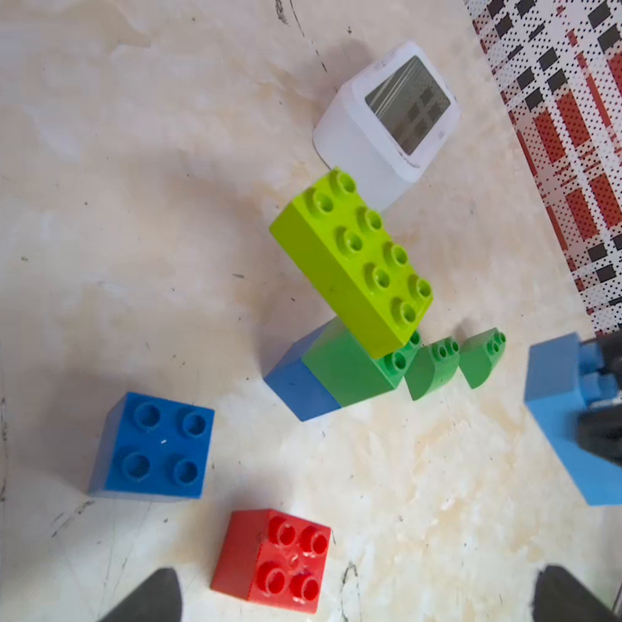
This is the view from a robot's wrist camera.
Am I, at my fingertips, closer than 5 inches to the red square brick located at <273, 561>?
=> Yes.
In the direction the fingers point, how far is the blue square brick located at <152, 446> ahead of the jaws (inches)?
=> Approximately 2.1 inches.
Is the blue square brick located at <152, 446> rightward of where the gripper currently is?
=> No.
